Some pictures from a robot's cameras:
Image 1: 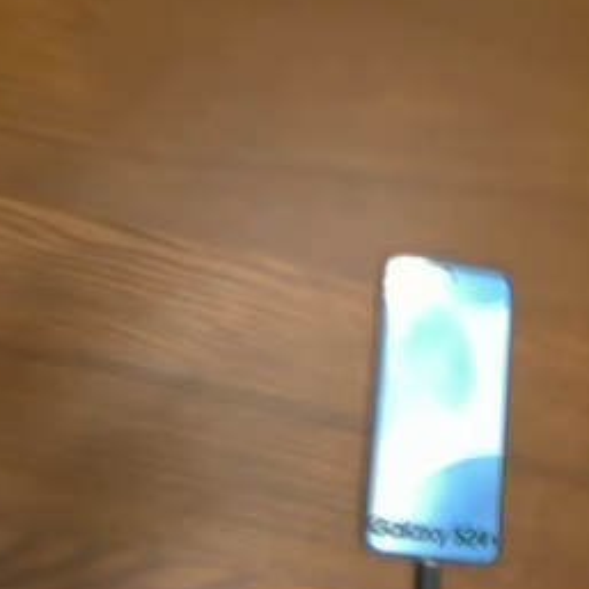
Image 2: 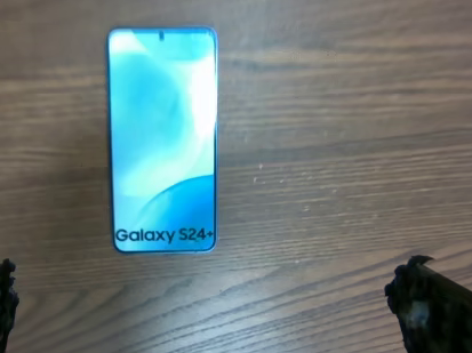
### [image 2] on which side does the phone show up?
left

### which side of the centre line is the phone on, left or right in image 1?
right

